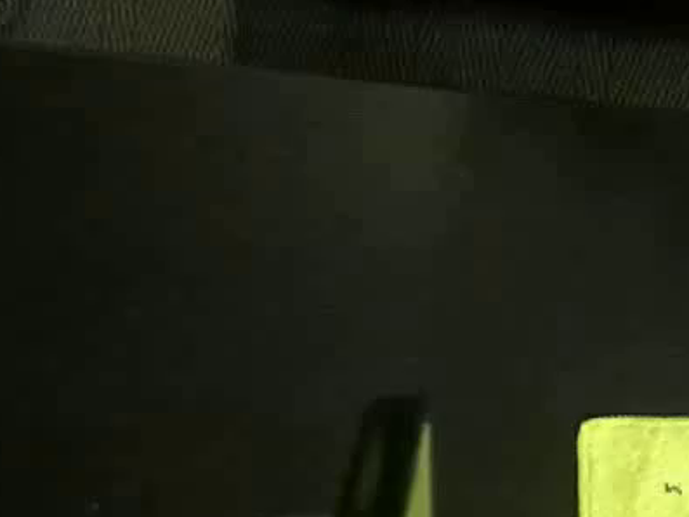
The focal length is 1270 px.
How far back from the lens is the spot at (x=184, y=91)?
25.3 inches
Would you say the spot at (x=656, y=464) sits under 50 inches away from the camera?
yes
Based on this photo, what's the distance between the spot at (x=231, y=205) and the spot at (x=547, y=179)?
6.1 inches
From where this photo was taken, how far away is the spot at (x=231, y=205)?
25.2 inches
